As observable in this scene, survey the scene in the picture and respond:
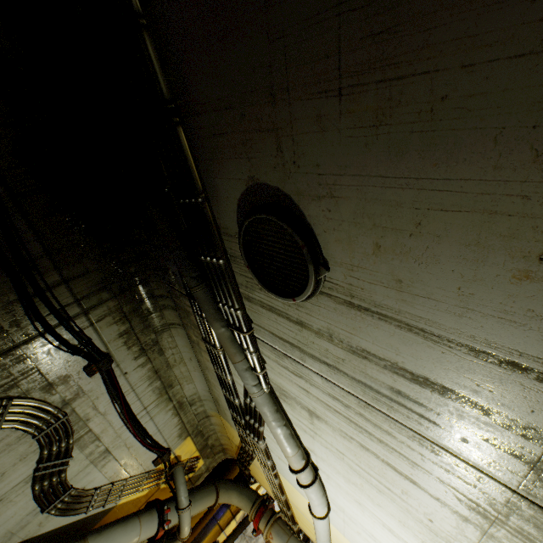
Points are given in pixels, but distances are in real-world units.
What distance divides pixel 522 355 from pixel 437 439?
1015 millimetres

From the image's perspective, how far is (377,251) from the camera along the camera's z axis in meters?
1.56

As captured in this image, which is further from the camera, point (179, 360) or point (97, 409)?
point (179, 360)

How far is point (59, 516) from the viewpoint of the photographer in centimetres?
459

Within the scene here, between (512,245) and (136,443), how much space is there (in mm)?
6679

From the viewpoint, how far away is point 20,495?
4.13 m

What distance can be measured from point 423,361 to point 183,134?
2.39 m

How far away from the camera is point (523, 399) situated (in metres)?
1.38

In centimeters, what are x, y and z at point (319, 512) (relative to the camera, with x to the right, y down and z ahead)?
(67, 337, 381)

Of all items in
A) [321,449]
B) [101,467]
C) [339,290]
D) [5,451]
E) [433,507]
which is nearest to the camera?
[339,290]

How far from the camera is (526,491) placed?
5.34 feet

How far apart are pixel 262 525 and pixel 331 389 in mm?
6417

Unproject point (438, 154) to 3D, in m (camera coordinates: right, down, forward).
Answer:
(0.71, -0.49, 1.15)

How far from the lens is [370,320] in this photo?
1.84 metres

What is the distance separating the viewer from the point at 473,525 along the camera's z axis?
2102mm

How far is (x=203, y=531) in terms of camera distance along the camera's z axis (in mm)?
8250

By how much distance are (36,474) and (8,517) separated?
0.73 metres

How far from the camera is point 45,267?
3625mm

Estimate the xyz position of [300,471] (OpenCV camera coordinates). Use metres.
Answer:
(0.38, 2.62, 3.56)

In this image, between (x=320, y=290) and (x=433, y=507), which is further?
(x=433, y=507)

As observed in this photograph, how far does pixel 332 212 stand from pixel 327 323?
931 millimetres

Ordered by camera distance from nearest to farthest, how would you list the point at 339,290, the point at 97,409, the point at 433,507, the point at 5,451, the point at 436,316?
the point at 436,316, the point at 339,290, the point at 433,507, the point at 5,451, the point at 97,409
